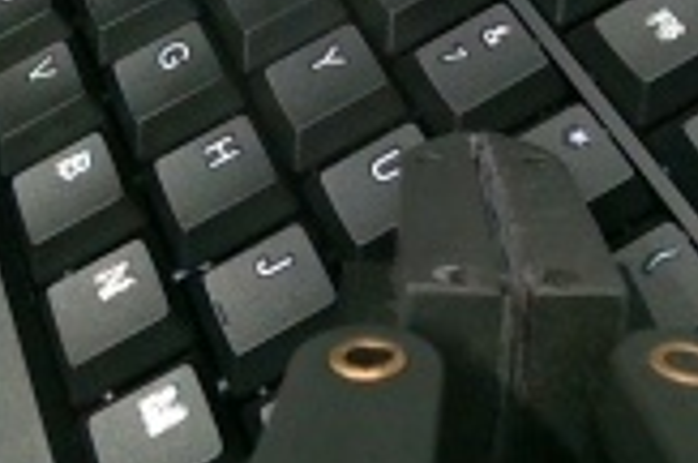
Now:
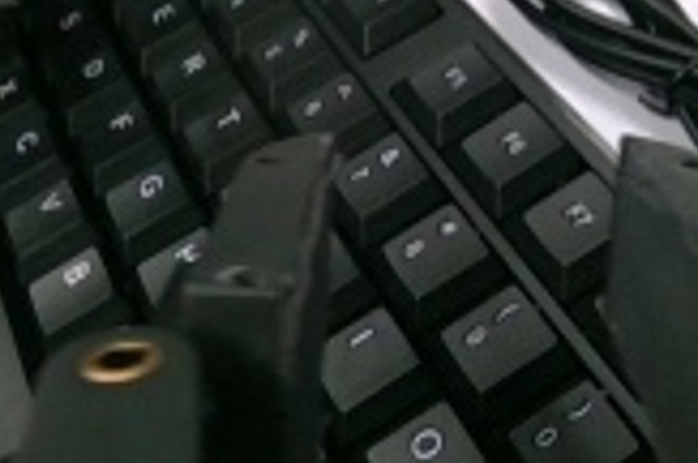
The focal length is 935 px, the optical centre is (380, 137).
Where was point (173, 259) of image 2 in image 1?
[202, 154]
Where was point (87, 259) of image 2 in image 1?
[89, 148]
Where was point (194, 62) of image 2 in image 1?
out of view
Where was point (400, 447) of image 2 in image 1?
hidden
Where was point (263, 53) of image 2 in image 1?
out of view
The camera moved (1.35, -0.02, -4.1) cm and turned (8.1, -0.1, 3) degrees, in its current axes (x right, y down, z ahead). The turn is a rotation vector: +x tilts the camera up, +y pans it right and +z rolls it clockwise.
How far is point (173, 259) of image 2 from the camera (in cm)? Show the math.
Match in image 1: (202, 154)
Lens distortion: small
Corrected for the turn = (202, 154) rotated by (-8.1, 0.1, -3) degrees = (206, 297)
Shift in y = 297 - 259 = 38 px
Pixels from centre = 297 - 137 = 160 px
Depth = (focal length * move down - pixels from centre * move ahead) / shift = (935 * (-0.02) - 160 * (-4.1)) / 38 = (-18.7 - (-656)) / 38 = 637.3 / 38 = 16.8 cm
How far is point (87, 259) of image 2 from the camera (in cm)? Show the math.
Match in image 1: (89, 148)
Lens distortion: small
Corrected for the turn = (89, 148) rotated by (-8.1, 0.1, -3) degrees = (92, 297)
Shift in y = 297 - 259 = 38 px
Pixels from centre = 297 - 137 = 160 px
Depth = (focal length * move down - pixels from centre * move ahead) / shift = (935 * (-0.02) - 160 * (-4.1)) / 38 = (-18.7 - (-656)) / 38 = 637.3 / 38 = 16.8 cm
